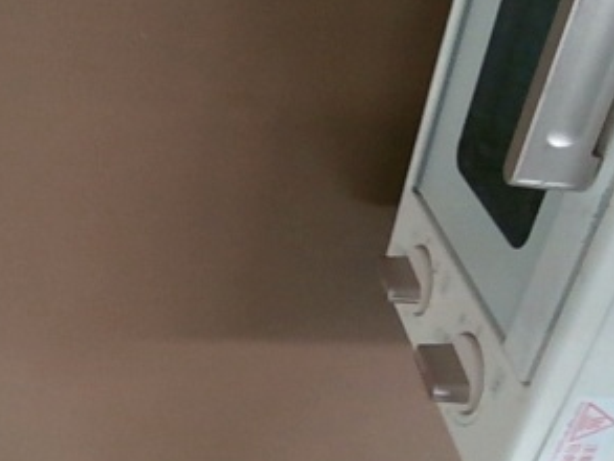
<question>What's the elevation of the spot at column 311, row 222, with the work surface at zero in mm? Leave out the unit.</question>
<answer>0</answer>
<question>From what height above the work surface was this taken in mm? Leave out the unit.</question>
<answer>420</answer>
